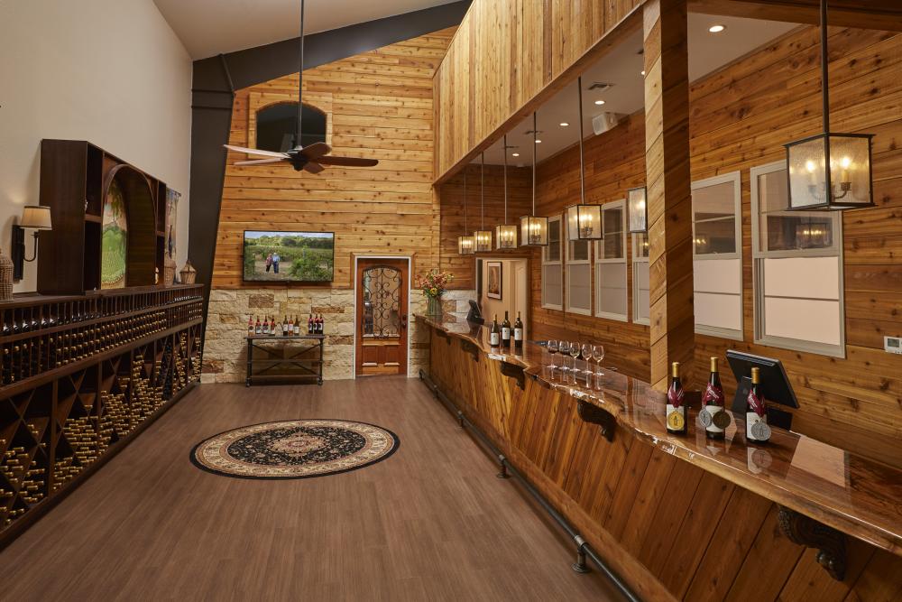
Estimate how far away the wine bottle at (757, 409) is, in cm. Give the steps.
Opposite edges: (755, 366), (758, 443)
Physical span ~ 31.3 cm
Apparent span = sqrt((758 - 755)**2 + (443 - 366)**2) = 77 px
Focal length ~ 550 px
Distance = focal length * physical span / apparent span = 550 * 31.3 / 77 = 223.6 cm
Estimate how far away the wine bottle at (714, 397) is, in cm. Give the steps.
Opposite edges: (710, 359), (725, 434)
Physical span ~ 32.1 cm
Apparent span = sqrt((725 - 710)**2 + (434 - 359)**2) = 76 px
Distance = focal length * physical span / apparent span = 550 * 32.1 / 76 = 232.3 cm
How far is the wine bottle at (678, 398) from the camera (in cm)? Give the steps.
Opposite edges: (676, 362), (676, 434)
Physical span ~ 31.2 cm
Apparent span = 434 - 362 = 72 px
Distance = focal length * physical span / apparent span = 550 * 31.2 / 72 = 238.3 cm
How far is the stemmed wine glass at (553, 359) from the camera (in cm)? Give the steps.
Opposite edges: (552, 339), (554, 378)
Physical span ~ 33.7 cm
Apparent span = sqrt((554 - 552)**2 + (378 - 339)**2) = 39 px
Distance = focal length * physical span / apparent span = 550 * 33.7 / 39 = 475.3 cm
